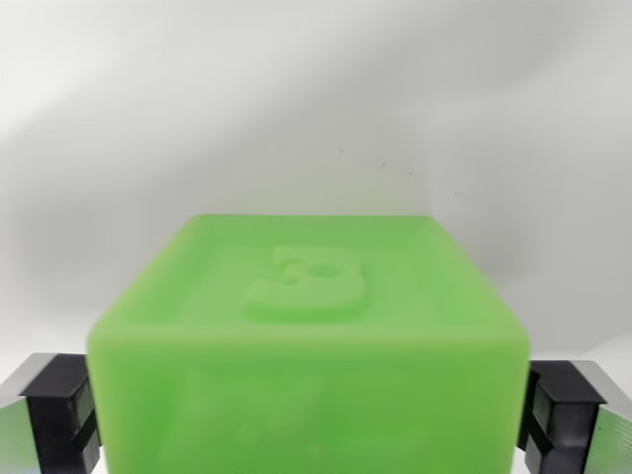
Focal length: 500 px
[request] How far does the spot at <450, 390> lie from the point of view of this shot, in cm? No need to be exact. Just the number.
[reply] 7
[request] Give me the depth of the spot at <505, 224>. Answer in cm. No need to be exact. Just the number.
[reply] 11
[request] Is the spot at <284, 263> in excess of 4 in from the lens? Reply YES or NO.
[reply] NO
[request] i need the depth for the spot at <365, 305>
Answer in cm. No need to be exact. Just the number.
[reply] 7
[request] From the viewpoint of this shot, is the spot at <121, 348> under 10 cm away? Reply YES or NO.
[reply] YES
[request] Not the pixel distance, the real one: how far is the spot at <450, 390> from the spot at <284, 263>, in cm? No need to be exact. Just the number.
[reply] 3
